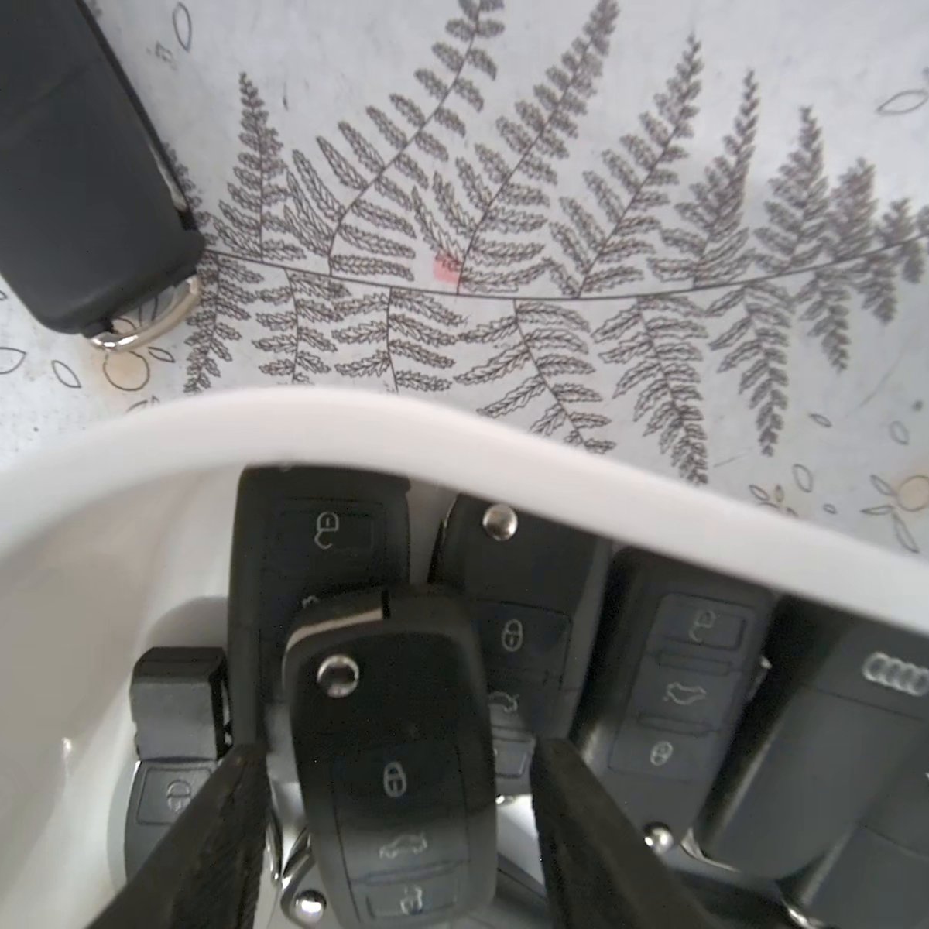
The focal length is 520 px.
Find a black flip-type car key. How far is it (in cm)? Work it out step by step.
Position in the image: (385, 682)
Opposite edges: (297, 772), (490, 745)
Apparent size = √((490 − 297)² + (772 − 745)²) = 195 px
True size ≈ 3.3 cm
Depth = focal length × true size ÷ apparent size = 520 × 3.3 ÷ 195 = 8.8 cm
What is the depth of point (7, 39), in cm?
7.7
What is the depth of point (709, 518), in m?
0.046
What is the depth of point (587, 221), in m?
0.101
